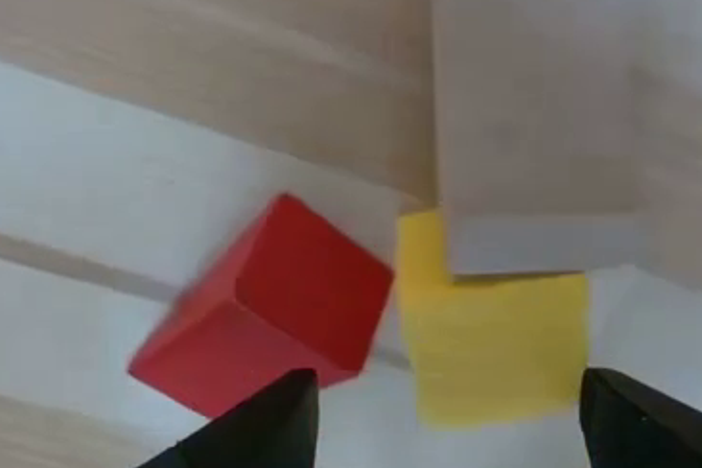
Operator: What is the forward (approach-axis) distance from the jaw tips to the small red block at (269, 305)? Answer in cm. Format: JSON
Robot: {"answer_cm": 0.7}
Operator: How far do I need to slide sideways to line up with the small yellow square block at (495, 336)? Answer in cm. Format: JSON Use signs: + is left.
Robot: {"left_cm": -0.6}
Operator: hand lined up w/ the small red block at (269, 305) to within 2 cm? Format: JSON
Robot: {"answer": false}
